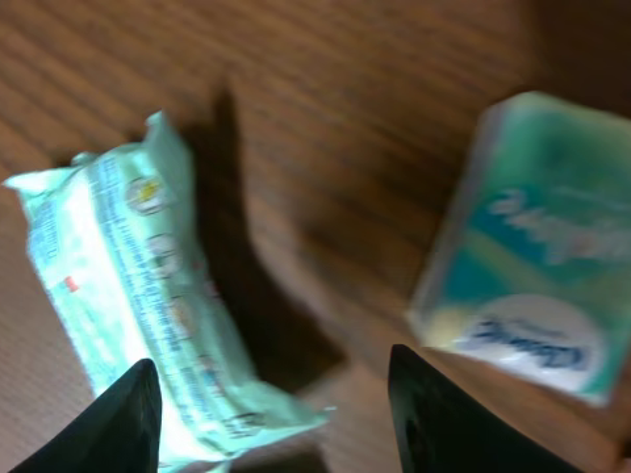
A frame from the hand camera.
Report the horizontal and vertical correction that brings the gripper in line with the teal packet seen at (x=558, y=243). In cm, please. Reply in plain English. 7.5 cm right and 2.4 cm up to line up with the teal packet seen at (x=558, y=243).
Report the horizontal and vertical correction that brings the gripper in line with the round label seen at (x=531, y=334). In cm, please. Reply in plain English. 7.1 cm right and 0.1 cm up to line up with the round label seen at (x=531, y=334).
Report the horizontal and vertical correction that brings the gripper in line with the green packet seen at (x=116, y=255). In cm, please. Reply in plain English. 4.2 cm left and 1.5 cm up to line up with the green packet seen at (x=116, y=255).
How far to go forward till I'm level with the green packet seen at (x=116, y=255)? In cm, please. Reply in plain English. Looks like 3.7 cm.
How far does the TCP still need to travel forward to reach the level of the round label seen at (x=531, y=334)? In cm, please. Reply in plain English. Looks like 1.9 cm.
